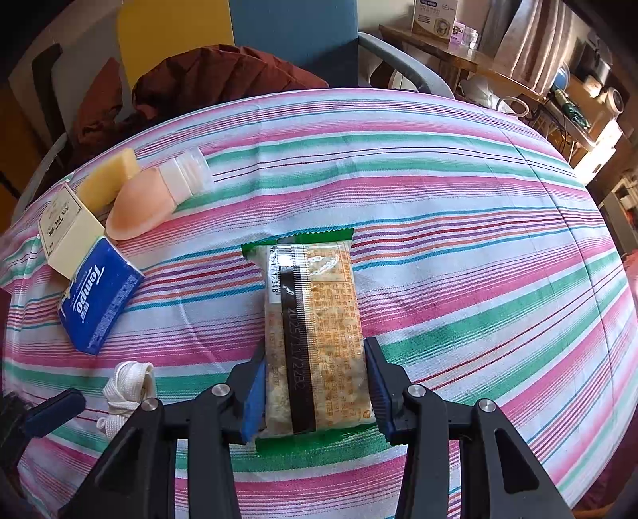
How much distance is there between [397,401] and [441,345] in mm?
67

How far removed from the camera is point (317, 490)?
9.1 centimetres

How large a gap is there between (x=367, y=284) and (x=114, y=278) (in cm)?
15.9

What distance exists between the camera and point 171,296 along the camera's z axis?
0.448 feet

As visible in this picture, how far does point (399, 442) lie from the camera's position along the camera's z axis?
0.064 m

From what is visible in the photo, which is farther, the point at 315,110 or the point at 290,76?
the point at 290,76

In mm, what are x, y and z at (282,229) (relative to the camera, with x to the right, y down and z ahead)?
(-23, -32, 155)

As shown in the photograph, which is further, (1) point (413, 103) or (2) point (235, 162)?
(1) point (413, 103)

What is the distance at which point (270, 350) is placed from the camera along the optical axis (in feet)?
0.330

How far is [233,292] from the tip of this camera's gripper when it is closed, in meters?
0.058

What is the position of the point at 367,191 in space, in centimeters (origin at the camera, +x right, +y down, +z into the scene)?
(3.6, -6.3, 16.8)

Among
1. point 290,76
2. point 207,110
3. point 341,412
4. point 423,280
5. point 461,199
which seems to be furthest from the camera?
point 290,76

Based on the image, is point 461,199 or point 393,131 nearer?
point 461,199

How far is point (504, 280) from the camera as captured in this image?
0.457ft

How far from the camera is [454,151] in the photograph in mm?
196

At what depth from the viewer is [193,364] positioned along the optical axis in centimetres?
12.0

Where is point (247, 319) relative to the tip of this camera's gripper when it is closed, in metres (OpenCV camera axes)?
(-0.040, -0.014, 0.002)

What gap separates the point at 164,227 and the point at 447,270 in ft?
0.669

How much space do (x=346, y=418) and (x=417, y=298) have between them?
79mm

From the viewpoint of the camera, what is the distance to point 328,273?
0.117 metres

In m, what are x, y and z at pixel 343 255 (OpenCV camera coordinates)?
(0.013, -0.012, 0.124)

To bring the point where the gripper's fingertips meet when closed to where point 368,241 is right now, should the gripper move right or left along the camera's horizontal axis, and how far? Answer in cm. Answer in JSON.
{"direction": "right", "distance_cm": 3.1}

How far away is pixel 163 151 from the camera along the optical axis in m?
0.199

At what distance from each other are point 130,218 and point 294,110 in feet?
0.640

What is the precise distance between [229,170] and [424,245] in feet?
0.532

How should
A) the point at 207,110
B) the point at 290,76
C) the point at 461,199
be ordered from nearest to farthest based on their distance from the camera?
the point at 461,199 < the point at 207,110 < the point at 290,76

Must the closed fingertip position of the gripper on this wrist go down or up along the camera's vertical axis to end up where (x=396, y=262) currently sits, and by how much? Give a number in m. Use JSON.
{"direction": "up", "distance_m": 0.046}
